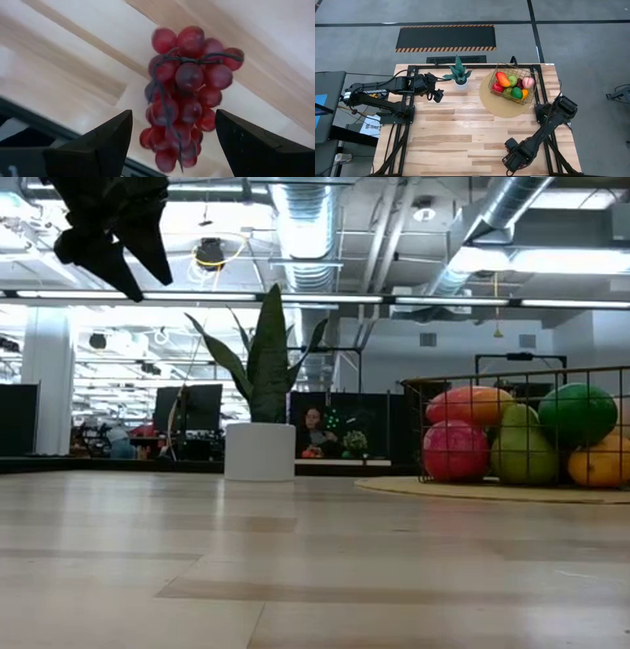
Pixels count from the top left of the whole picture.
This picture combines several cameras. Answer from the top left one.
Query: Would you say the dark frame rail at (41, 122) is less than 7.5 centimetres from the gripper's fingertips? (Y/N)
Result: N
